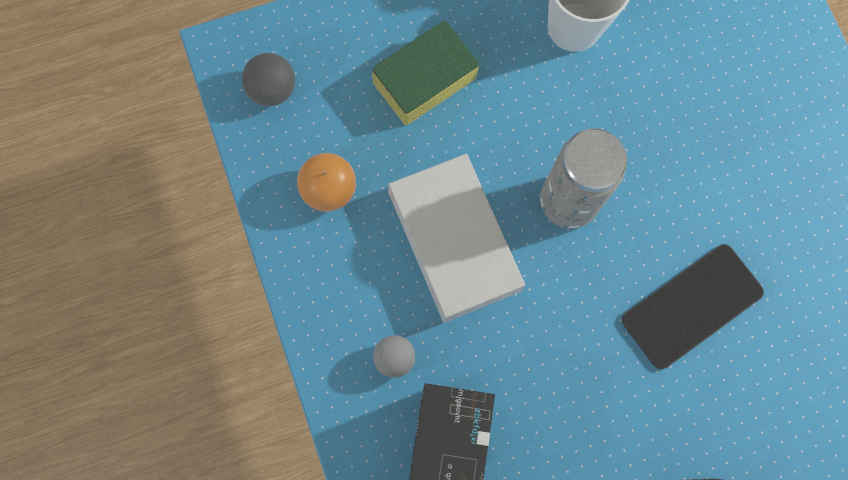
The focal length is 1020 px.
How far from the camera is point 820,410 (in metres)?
1.054

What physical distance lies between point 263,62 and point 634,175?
16.42 inches

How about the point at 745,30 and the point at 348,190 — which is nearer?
the point at 348,190

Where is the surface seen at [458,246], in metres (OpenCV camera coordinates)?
(0.036, 0.007, 1.046)

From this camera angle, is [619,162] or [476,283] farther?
[476,283]

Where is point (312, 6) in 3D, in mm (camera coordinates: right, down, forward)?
(-126, -263, 1144)

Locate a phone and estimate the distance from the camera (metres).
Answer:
(692, 306), 1.067 metres

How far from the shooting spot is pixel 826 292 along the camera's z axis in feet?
3.557

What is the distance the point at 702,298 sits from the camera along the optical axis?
107.0 centimetres

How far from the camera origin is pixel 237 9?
2155mm

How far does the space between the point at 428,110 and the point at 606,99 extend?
0.199 m

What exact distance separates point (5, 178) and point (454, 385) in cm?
136.0

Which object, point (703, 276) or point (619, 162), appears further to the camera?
point (703, 276)

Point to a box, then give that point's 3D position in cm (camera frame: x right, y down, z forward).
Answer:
(455,238), at (3.3, -0.2, 104.8)

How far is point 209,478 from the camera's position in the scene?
1924mm

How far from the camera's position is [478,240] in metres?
1.049

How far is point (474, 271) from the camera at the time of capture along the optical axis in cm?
104.1

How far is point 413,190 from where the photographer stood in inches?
41.70

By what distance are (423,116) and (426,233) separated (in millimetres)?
146
